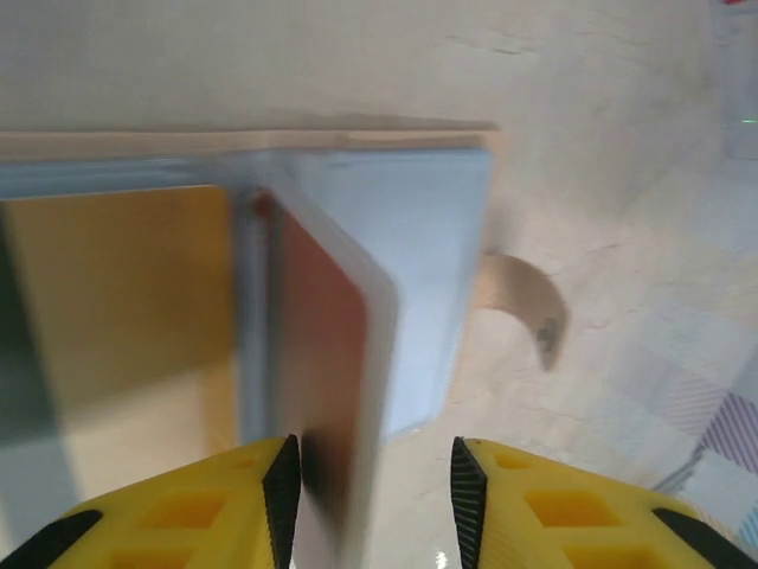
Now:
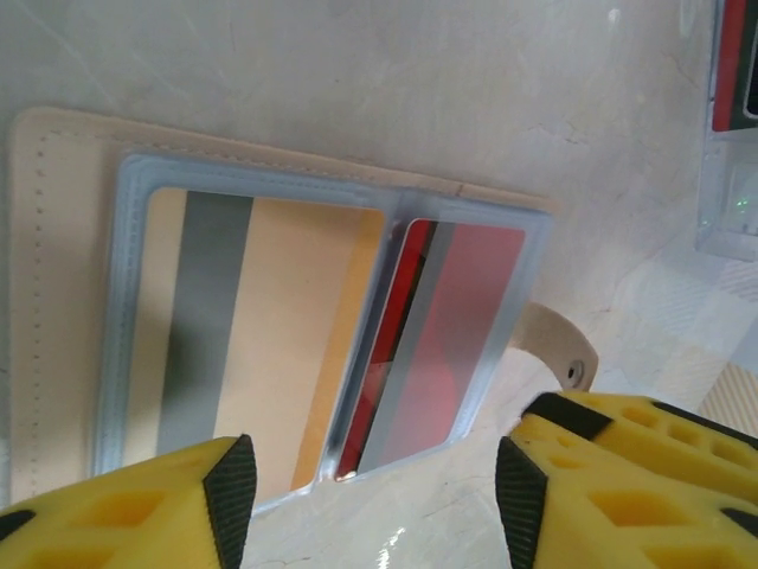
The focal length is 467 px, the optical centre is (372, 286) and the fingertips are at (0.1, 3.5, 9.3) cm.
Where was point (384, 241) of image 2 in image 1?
[236, 221]
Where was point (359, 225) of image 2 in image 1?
[187, 209]
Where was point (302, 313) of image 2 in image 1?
[141, 325]
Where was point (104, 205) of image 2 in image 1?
out of view
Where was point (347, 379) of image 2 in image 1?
[243, 384]
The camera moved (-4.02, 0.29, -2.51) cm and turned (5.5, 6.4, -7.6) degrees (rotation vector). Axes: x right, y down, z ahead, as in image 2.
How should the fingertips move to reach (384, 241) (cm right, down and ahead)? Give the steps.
Match in image 1: (236, 221)
Lens distortion: small
Corrected for the turn = (236, 221) rotated by (-5.5, -6.4, 7.6) degrees = (186, 243)
Shift in x = 186 - 384 = -198 px
Pixels from centre = 186 - 372 = -186 px
Depth = (focal length * move right - pixels from centre * move ahead) / shift = (467 * (-4.02) - (-186) * (-2.51)) / (-198) = (-1877.34 - 466.86) / (-198) = -2344.2 / (-198) = 11.8 cm
Right of the camera = (x - centre x) * depth / focal length = (384 - 372) * 11.8 / 467 = 0.3 cm
Down from the camera = (y - centre y) * depth / focal length = (241 - 286) * 11.8 / 467 = -1.1 cm
From the fingertips = (right, down, depth) - fingertips = (0.3, -1.1, 11.8) - (0.1, 3.5, 9.3) = (0.2, -4.6, 2.5) cm
Between the fingers? no
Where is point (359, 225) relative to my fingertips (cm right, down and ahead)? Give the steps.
Match in image 1: (187, 209)
Lens distortion: small
Corrected for the turn = (187, 209) rotated by (-5.5, -6.4, 7.6) degrees = (136, 224)
Shift in x = 136 - 359 = -223 px
Pixels from centre = 136 - 372 = -236 px
Depth = (focal length * move right - pixels from centre * move ahead) / shift = (467 * (-4.02) - (-236) * (-2.51)) / (-223) = (-1877.34 - 592.36) / (-223) = -2469.7 / (-223) = 11.1 cm
Right of the camera = (x - centre x) * depth / focal length = (359 - 372) * 11.1 / 467 = -0.3 cm
Down from the camera = (y - centre y) * depth / focal length = (225 - 286) * 11.1 / 467 = -1.4 cm
From the fingertips = (right, down, depth) - fingertips = (-0.3, -1.4, 11.1) - (0.1, 3.5, 9.3) = (-0.4, -4.9, 1.8) cm
Between the fingers? no
